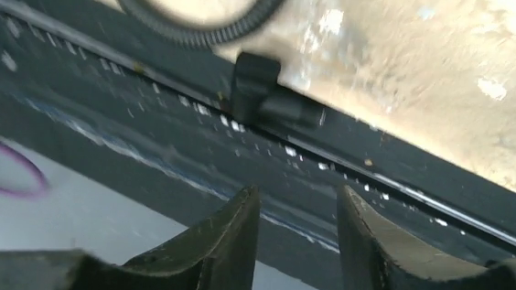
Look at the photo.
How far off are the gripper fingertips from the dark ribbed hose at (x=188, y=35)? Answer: 5.1 in.
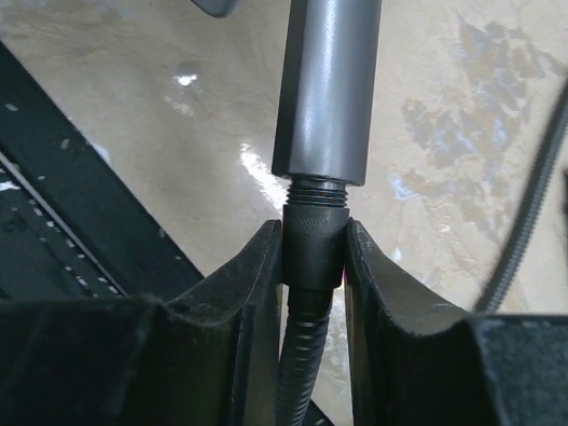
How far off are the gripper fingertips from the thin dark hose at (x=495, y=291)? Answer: 9.0 in.
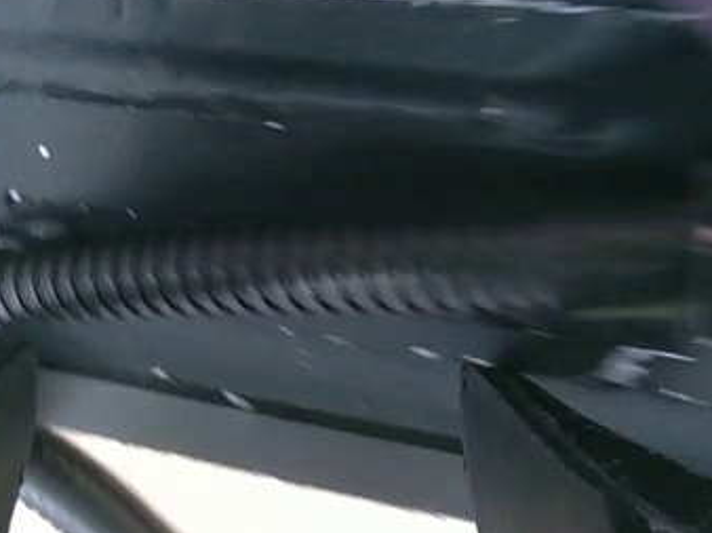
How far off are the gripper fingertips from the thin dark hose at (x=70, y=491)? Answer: 2.4 in.
